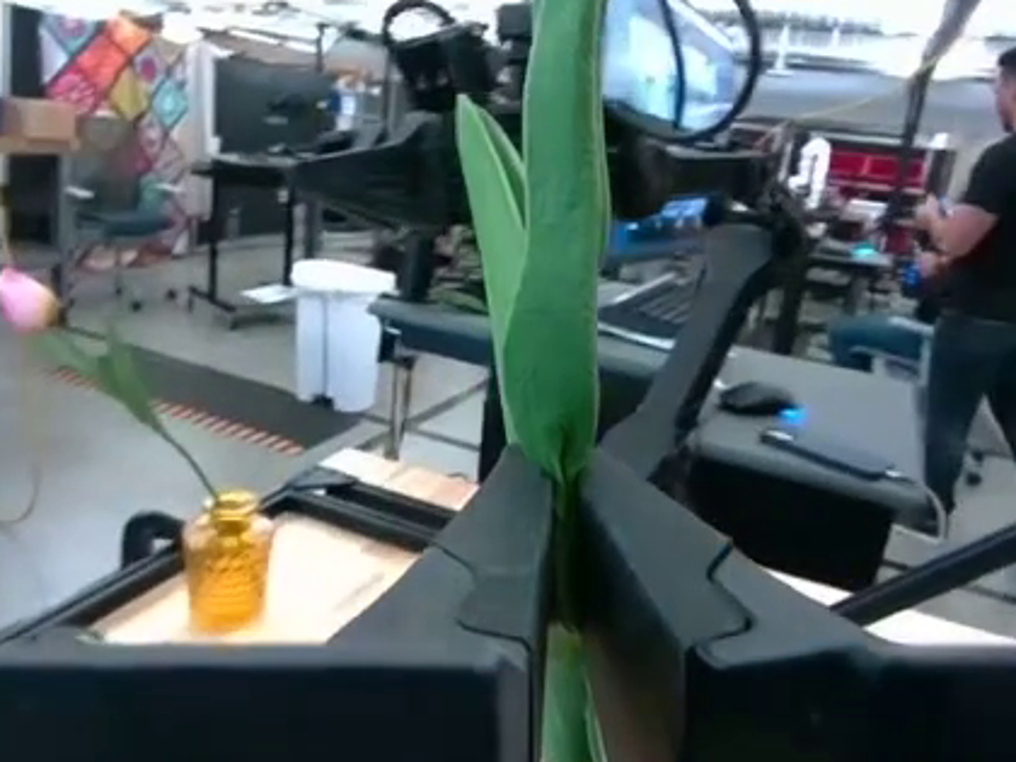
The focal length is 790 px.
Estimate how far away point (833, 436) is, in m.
1.08
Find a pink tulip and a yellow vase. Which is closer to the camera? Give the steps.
Pink tulip: at (27, 301), depth ≈ 55.8 cm
Yellow vase: at (226, 543), depth ≈ 63.0 cm
Compare the depths: 55.8 < 63.0
Answer: pink tulip
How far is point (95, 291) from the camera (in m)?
5.29
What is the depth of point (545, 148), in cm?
10.0
